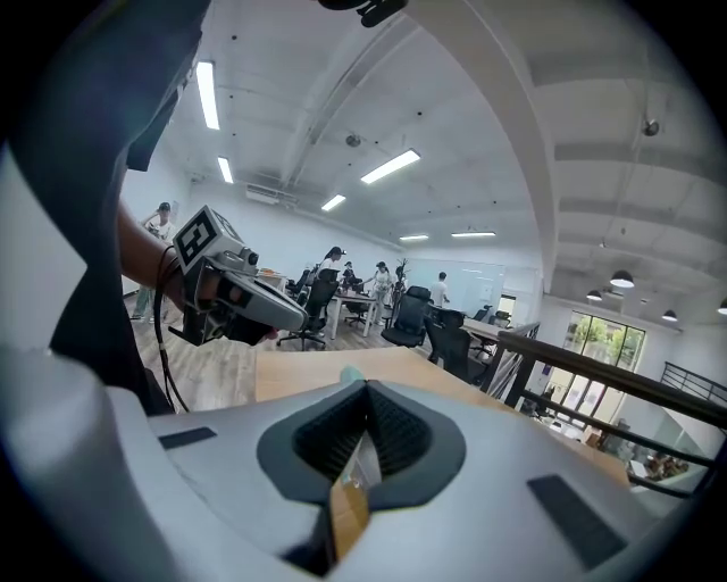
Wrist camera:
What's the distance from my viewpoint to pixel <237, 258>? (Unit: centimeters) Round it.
around 18 cm

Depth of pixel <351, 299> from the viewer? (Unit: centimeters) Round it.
around 285 cm

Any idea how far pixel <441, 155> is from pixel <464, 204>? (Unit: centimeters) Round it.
around 183 cm

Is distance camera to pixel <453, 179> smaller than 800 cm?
yes

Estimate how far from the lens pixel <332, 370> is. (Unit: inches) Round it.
around 25 in

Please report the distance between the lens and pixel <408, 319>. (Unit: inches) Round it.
around 101 in

